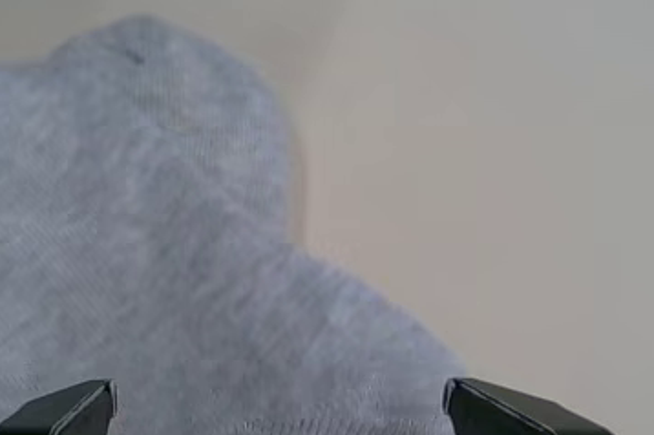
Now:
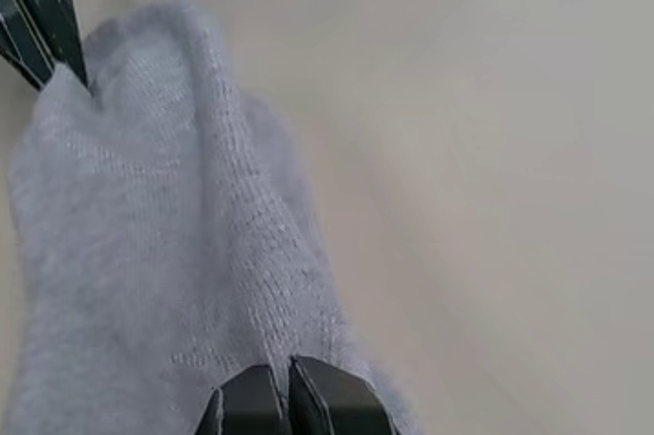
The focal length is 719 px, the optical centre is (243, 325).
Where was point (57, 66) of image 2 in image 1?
moved
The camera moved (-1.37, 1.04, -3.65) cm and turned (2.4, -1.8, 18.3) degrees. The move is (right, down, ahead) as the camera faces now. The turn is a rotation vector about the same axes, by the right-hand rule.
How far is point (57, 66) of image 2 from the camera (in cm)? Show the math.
In image 1: it moved, so can't triangulate
Depth by eye: about 21.5 cm
